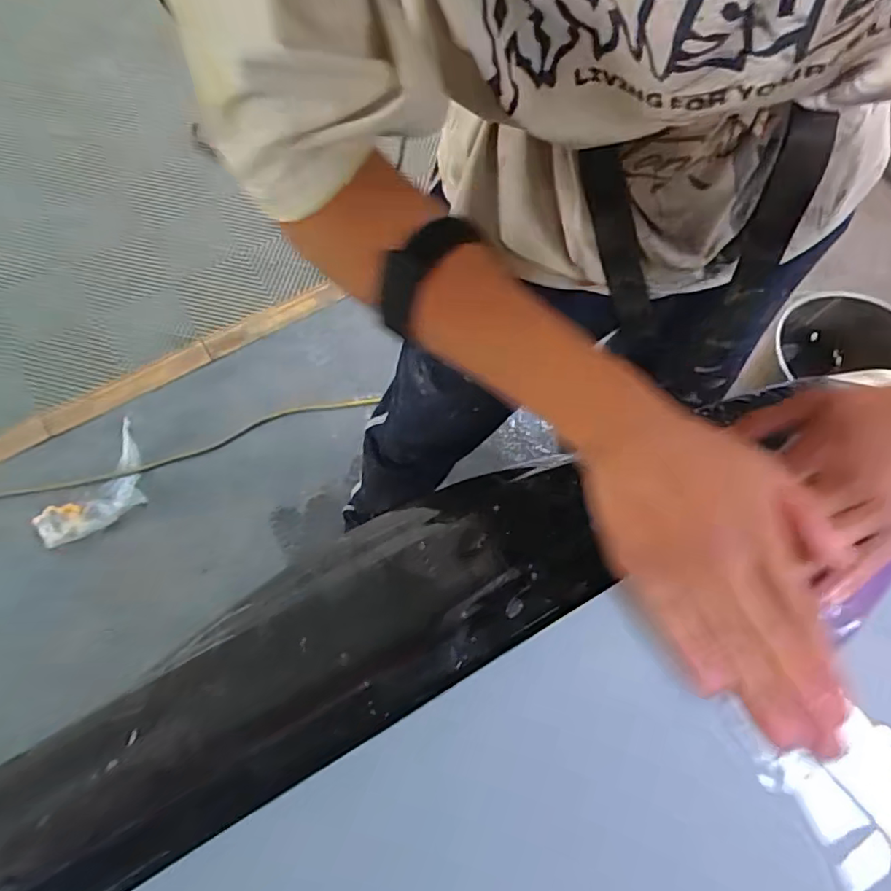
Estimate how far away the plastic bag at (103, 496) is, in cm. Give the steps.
Endpoints: (137, 445), (44, 547)
Actual size ≈ 31.7 cm
Apparent size = √((137 − 44)² + (547 − 445)²) = 138 px
Focal length ≈ 570 px
Distance from the camera = focal length × actual size ÷ apparent size = 570 × 31.7 ÷ 138 = 130.9 cm
